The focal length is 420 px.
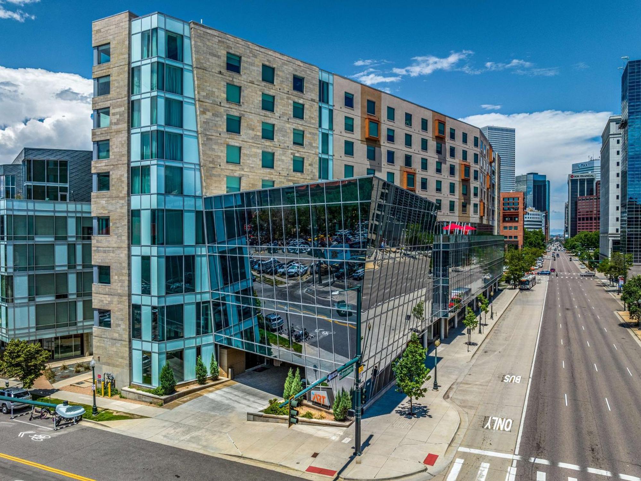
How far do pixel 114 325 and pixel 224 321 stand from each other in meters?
9.20

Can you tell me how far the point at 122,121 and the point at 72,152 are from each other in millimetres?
18320

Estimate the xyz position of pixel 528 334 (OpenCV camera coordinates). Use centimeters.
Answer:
(2628, 1180, 5272)

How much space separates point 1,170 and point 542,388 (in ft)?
193

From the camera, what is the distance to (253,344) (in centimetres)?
3529

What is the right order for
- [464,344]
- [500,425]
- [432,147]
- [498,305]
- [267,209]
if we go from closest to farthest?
[500,425] → [267,209] → [464,344] → [432,147] → [498,305]

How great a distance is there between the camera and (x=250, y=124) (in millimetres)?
38162

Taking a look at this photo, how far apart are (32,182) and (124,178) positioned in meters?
19.2

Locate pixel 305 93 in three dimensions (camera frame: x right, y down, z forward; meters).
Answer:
(-1.47, -14.92, 42.34)

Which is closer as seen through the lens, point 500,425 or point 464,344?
point 500,425

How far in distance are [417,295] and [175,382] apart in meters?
22.9

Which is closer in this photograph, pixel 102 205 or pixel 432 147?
pixel 102 205

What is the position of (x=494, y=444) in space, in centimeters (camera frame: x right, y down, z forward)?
(1028, 1202, 2465)

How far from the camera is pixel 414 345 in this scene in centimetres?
2963

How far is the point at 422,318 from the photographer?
4227 cm

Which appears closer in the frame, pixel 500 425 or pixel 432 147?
pixel 500 425

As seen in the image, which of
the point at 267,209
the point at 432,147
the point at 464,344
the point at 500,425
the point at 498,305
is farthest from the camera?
the point at 498,305

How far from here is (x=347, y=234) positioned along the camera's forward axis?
27.6m

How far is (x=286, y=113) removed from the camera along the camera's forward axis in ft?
134

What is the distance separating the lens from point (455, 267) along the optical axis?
52107mm

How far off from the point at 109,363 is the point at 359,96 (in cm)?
3726

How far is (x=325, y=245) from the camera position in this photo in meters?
28.9

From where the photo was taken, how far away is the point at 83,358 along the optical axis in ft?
153
